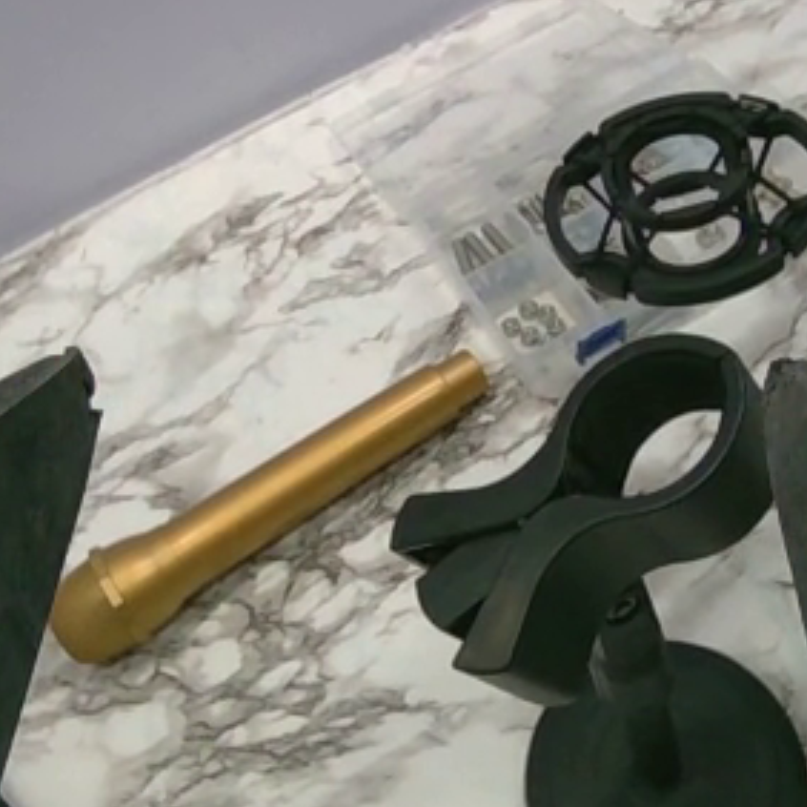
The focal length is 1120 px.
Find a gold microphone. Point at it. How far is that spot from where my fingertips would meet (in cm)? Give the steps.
Where the fingertips would meet: at (426, 390), depth ≈ 14.9 cm
Gold microphone: at (133, 585), depth ≈ 50.3 cm
Forward = object depth − fingertip depth = 50.3 − 14.9 = 35.4 cm
Right of the fingertips ≈ -14.7 cm
Down from the fingertips ≈ 13.3 cm
Total distance = √(forward² + right² + down²) = √(35.4² + (-14.7)² + 13.3²) = 40.6 cm
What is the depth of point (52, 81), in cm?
69.6
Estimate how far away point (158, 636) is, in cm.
52.9
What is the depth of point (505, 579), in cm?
26.1
